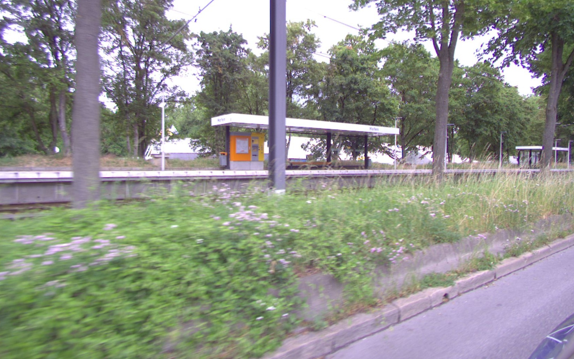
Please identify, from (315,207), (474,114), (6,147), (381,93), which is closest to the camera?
(315,207)

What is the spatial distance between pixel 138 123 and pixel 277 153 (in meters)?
16.2

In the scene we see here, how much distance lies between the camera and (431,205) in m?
5.20

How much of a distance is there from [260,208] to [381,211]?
1932 mm

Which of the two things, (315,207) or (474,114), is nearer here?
(315,207)

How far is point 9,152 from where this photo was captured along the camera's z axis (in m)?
43.5

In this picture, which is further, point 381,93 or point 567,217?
point 381,93

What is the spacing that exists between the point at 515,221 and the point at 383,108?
78.8 feet

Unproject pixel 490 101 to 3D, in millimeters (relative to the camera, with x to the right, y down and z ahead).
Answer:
(21705, -8070, 37108)

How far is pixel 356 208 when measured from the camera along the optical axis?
4.90 meters

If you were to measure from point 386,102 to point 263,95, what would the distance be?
10.3m

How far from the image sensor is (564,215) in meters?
7.93

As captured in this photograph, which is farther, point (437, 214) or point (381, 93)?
point (381, 93)

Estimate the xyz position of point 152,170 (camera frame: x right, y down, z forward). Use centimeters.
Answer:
(-574, -37, 1461)

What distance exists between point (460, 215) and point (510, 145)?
47841mm

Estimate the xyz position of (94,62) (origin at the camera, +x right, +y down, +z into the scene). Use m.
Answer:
(-2.22, -1.29, 3.89)

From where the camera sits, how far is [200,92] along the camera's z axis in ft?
70.7

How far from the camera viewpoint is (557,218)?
272 inches

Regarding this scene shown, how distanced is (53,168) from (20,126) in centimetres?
1068

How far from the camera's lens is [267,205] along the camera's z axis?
4.54 m

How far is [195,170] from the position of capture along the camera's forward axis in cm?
1549

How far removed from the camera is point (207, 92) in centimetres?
2368

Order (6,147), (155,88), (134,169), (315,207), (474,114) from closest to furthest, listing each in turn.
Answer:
(315,207) < (134,169) < (155,88) < (474,114) < (6,147)
